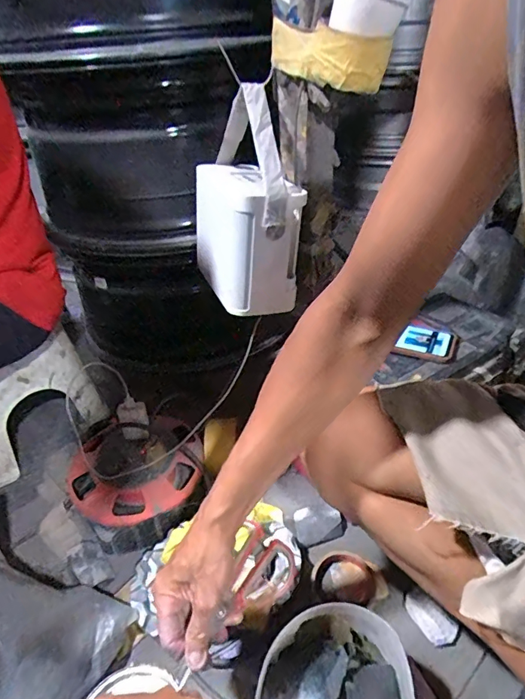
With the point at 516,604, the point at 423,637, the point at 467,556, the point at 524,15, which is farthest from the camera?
the point at 423,637

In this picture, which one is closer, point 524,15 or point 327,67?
point 524,15

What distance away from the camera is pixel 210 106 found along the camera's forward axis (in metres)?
0.686

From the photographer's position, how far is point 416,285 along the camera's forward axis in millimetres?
348

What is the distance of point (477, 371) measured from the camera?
2.185 ft

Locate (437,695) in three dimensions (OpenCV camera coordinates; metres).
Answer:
(0.194, 0.384, 0.493)

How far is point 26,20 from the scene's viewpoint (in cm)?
64.1

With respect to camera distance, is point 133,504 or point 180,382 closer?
point 133,504

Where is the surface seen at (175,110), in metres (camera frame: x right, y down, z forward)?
(-0.130, -0.357, 0.662)

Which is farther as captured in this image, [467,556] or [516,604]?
[467,556]

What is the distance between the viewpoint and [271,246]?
554 millimetres

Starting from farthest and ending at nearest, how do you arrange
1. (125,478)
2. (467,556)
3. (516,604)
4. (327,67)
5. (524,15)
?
(125,478) > (327,67) > (467,556) > (516,604) > (524,15)

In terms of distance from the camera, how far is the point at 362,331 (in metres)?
0.385

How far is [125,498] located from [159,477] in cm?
5.5

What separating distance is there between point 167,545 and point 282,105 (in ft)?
1.932

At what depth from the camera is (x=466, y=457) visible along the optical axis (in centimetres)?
41.4

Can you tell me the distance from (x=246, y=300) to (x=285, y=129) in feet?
0.740

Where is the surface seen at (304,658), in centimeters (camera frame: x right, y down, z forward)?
(4.6, 33.7, 48.5)

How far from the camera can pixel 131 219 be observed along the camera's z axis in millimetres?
785

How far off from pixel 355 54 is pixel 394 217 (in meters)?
0.261

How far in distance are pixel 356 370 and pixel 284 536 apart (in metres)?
0.335

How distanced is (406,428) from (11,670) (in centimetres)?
46.9

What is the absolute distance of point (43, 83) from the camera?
629mm
